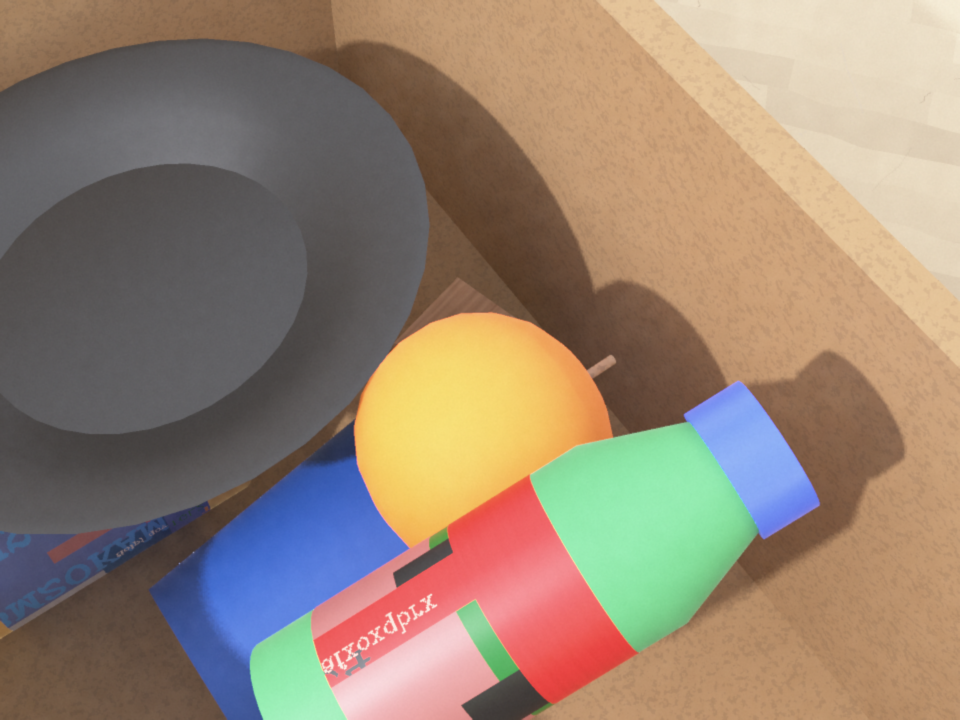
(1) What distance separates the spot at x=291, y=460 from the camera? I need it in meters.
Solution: 0.434
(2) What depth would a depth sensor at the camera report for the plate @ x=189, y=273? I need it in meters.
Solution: 0.349
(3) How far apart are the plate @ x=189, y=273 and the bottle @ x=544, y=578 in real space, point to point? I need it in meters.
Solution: 0.151
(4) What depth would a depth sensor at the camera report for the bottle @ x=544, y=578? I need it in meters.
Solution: 0.248
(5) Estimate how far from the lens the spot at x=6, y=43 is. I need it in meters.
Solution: 0.393
